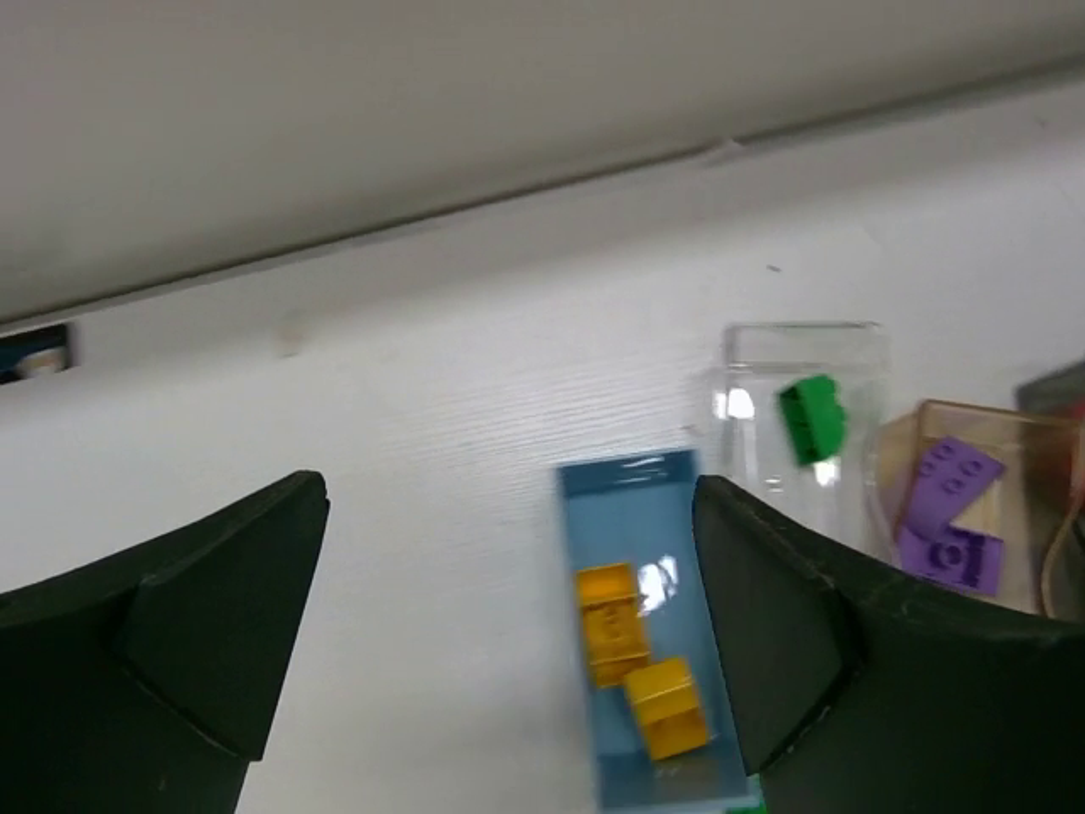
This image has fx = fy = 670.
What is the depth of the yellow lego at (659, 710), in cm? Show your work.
Physical span ≈ 3.2 cm
Endpoints: (636, 718), (697, 698)
Span in pixels = √((697 − 636)² + (718 − 698)²) = 64 px
Depth = focal length × physical span ÷ span in pixels = 670 × 3.2 ÷ 64 = 33.5 cm
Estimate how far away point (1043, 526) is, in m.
0.37
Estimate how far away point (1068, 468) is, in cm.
34.5
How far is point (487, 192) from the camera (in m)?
0.44
